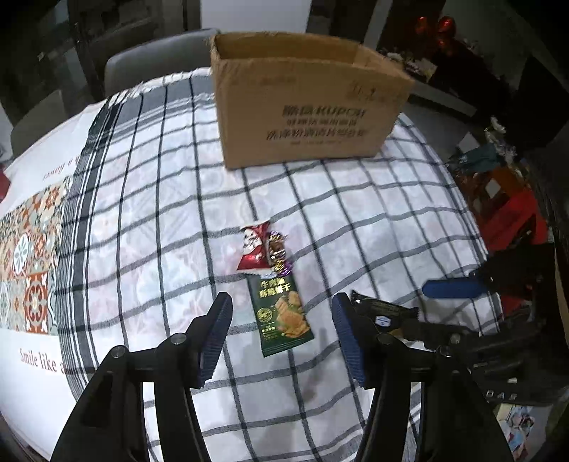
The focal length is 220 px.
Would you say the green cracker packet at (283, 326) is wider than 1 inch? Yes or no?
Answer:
Yes.
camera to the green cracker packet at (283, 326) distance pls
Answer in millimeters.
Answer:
197
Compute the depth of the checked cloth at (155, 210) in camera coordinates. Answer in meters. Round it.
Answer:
0.24
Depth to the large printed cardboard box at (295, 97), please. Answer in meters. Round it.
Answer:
0.19
